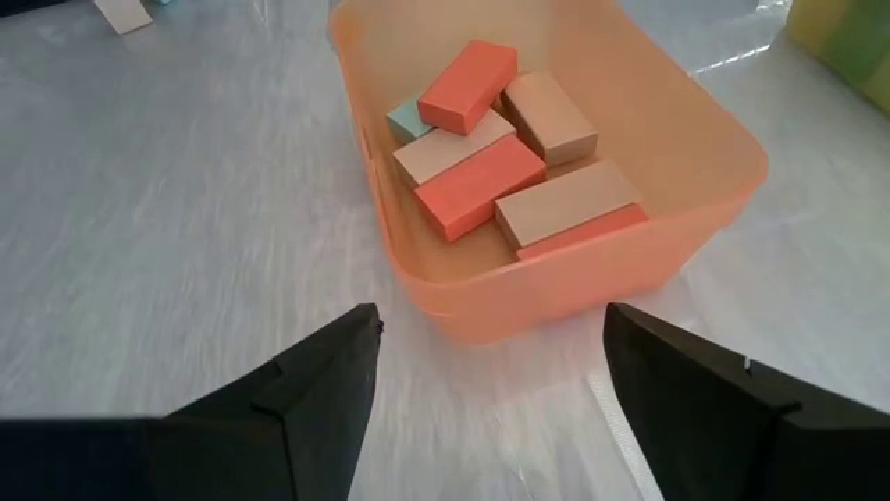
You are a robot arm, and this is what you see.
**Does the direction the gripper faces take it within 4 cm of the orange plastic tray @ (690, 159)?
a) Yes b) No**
b)

